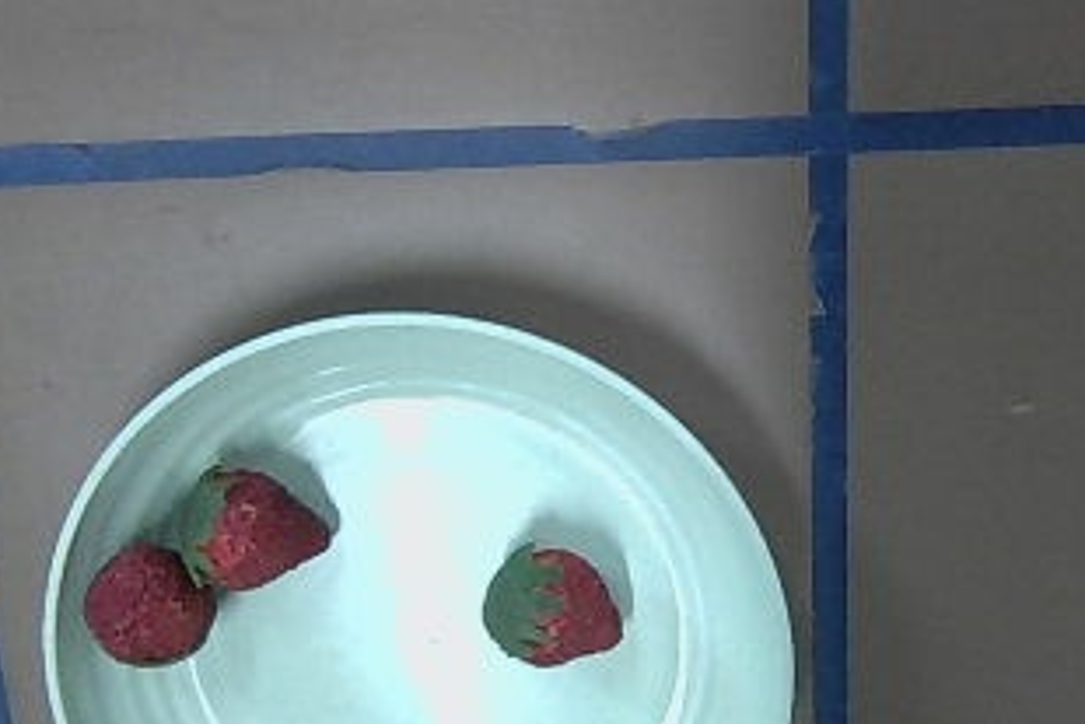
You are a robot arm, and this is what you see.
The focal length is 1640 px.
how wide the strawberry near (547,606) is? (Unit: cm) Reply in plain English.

The width of the strawberry near (547,606) is 3.2 cm.

